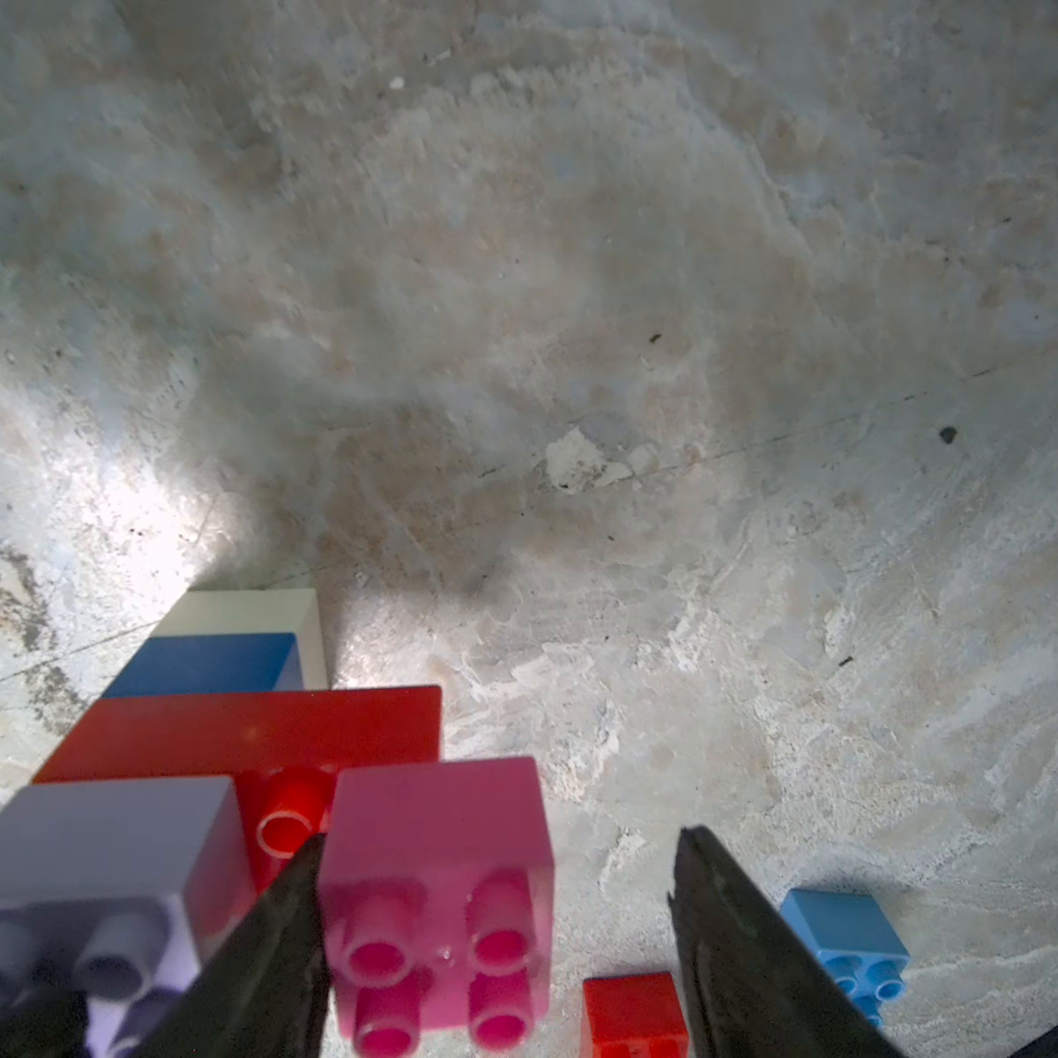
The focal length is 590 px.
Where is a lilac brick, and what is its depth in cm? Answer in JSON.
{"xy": [93, 851], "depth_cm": 8.4}
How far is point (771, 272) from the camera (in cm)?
12.5
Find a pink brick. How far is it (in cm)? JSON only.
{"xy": [435, 861], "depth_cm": 7.9}
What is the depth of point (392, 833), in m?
0.08
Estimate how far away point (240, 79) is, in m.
0.10
